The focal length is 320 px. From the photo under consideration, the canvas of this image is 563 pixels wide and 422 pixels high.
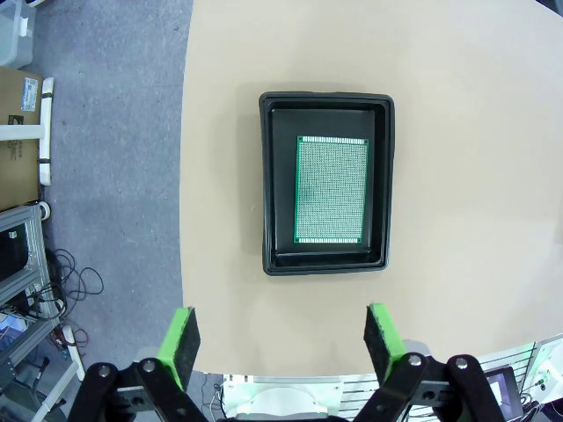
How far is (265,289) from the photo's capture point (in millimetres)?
373

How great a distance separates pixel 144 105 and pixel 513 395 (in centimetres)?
155.2

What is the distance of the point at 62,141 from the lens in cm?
114.4

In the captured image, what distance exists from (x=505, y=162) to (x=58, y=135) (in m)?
1.548

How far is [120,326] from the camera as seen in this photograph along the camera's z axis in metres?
1.350

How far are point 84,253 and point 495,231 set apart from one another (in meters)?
1.508

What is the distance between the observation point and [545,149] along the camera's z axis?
0.347 meters

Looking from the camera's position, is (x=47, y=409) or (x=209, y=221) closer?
(x=209, y=221)

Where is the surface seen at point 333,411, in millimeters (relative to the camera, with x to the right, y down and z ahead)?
(110, 418, 577)

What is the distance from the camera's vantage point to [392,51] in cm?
31.7

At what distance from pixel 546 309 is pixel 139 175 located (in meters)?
1.360

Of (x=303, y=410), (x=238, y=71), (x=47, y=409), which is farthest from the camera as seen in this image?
(x=47, y=409)

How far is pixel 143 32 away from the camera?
106.1 centimetres

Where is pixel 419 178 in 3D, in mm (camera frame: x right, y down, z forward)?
(163, -43, 351)

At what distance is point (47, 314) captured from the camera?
3.758 ft

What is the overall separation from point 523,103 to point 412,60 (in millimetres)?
190

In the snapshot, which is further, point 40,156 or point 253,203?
point 40,156

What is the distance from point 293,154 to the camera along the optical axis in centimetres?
33.7

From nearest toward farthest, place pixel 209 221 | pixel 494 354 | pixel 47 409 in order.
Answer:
1. pixel 209 221
2. pixel 494 354
3. pixel 47 409

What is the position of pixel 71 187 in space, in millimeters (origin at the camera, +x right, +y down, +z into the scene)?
(-937, -119, 1191)

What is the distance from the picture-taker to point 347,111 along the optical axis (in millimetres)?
328

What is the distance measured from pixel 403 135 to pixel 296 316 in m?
0.254
